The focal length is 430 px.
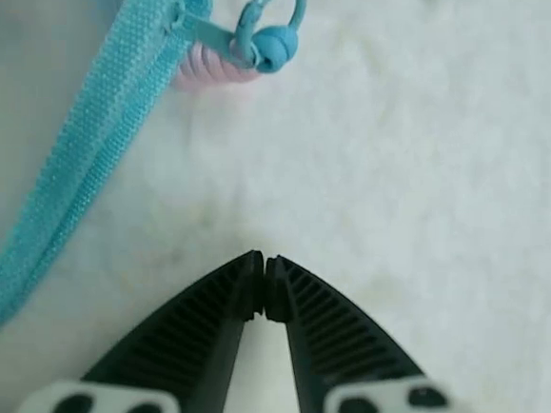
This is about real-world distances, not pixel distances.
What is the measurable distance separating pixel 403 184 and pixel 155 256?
86mm

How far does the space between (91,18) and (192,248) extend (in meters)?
0.083

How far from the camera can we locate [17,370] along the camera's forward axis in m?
0.136

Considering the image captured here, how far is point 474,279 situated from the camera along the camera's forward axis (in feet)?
0.464

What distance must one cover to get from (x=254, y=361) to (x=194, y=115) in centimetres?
8.2

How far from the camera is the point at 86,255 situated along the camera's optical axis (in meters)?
0.139

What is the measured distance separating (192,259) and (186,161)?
0.032m

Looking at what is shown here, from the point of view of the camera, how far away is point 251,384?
0.136 meters

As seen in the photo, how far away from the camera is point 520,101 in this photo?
147mm

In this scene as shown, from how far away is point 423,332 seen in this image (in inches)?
5.38

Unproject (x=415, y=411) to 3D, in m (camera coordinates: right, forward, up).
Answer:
(0.024, 0.073, -0.035)

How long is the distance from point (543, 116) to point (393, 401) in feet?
0.398

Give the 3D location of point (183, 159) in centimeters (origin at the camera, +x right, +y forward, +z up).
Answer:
(-3.0, 14.3, 1.6)

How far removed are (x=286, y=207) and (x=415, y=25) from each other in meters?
0.078

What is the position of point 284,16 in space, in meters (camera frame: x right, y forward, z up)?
(0.003, 0.147, 0.065)

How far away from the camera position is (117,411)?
0.072 m

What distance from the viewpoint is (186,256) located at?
0.140 m

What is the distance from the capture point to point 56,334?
137 millimetres
